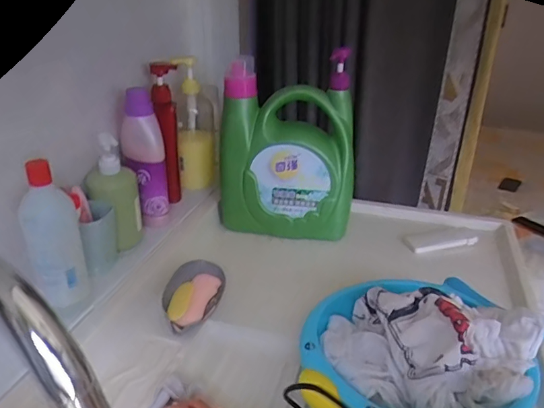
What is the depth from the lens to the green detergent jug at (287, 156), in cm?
85.1
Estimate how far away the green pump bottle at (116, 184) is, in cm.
70.1
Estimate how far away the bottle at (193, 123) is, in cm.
91.9
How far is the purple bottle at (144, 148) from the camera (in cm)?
76.0
